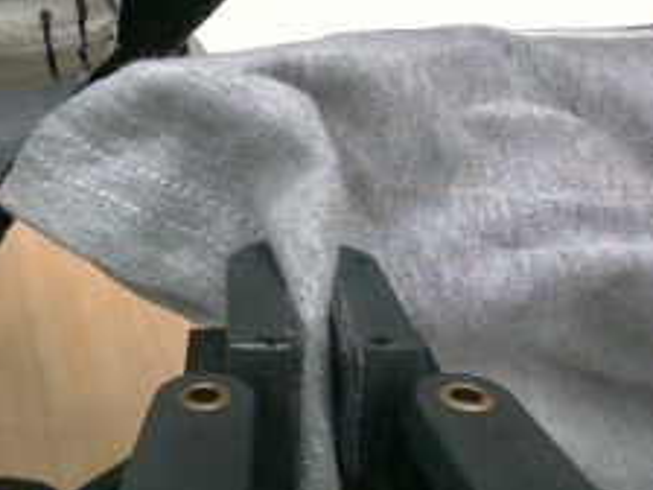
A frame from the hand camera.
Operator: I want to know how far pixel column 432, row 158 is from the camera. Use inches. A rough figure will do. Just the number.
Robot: 5
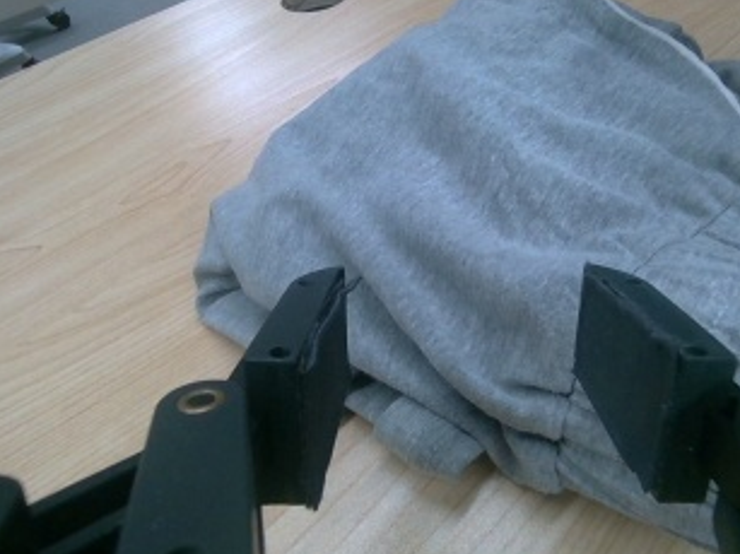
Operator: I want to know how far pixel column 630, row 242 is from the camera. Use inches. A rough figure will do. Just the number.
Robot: 5
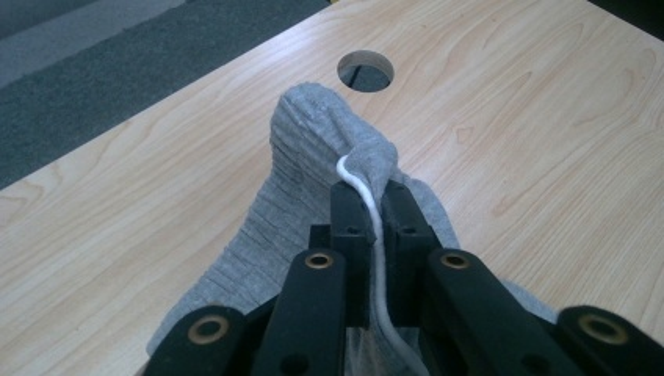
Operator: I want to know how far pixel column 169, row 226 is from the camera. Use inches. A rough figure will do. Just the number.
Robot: 9
